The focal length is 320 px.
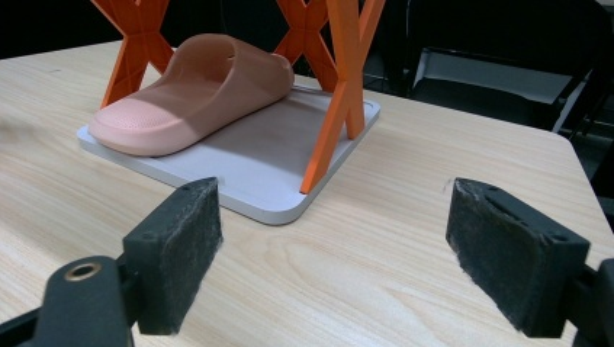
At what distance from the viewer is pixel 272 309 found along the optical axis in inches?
6.78

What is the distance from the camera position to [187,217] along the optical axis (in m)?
0.075

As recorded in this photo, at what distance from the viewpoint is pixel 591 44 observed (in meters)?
0.729

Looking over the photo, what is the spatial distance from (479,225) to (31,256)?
0.796 ft

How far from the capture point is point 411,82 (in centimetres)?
105.3

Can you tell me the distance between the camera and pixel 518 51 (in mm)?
810

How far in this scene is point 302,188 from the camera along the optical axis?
0.238 meters

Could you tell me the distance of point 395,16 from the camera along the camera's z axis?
1.985 metres

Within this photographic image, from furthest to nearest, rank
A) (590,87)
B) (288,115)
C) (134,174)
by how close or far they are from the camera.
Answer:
(590,87) > (288,115) > (134,174)

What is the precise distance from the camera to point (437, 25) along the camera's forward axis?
84.8 cm

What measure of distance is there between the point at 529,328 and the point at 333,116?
0.617ft

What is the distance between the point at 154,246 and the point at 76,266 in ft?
0.048

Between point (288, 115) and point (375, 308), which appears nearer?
point (375, 308)

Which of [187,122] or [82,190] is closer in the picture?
[82,190]

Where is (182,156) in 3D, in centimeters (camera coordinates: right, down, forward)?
(-11.0, -1.5, 27.7)

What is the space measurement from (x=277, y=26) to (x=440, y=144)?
5.384 ft

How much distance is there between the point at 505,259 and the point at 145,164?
10.31 inches

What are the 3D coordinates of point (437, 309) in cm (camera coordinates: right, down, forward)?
(7.4, 7.8, 17.9)

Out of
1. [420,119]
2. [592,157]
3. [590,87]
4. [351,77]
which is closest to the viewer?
[351,77]

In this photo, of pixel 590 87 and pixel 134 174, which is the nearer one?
pixel 134 174

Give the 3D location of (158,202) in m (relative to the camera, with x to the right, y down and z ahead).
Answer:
(-0.112, 0.022, 0.238)

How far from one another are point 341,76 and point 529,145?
0.268 meters

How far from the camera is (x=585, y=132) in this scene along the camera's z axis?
1935 millimetres
